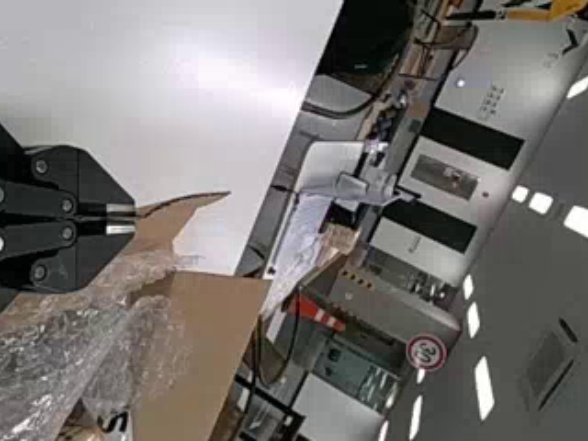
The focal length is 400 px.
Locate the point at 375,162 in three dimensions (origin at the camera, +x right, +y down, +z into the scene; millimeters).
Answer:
(355, -252, 1732)

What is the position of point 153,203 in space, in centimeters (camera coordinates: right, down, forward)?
(-13.4, -1.7, 37.8)

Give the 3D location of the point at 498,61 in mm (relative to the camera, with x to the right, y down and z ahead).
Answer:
(4403, -3424, 8473)

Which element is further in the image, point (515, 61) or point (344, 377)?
point (344, 377)

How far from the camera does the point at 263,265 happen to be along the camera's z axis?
45.55 inches

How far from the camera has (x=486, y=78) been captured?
8637 mm

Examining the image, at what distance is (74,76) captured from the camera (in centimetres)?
25.2

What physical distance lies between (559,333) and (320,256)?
343.3cm

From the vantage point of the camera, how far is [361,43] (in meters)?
1.089

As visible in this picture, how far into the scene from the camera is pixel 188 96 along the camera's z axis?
35.6cm

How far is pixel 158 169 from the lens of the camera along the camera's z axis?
0.362 m

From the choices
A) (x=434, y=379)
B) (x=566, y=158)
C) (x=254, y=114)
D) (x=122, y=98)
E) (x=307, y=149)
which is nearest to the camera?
(x=122, y=98)

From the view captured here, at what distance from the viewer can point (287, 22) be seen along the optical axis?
1.465 feet

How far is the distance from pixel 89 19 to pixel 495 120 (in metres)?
9.923

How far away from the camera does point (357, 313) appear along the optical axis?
27.810 feet

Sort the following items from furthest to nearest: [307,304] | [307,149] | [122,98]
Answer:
[307,304] > [307,149] > [122,98]

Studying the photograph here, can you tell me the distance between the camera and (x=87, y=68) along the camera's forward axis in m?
0.258

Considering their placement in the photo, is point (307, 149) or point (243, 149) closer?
point (243, 149)

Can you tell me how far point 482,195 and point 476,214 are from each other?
44.9cm

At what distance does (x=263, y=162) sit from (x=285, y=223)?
0.583 meters

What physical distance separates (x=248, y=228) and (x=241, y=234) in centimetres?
1.8

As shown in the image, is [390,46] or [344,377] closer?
[390,46]

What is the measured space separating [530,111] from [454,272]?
4.002 metres
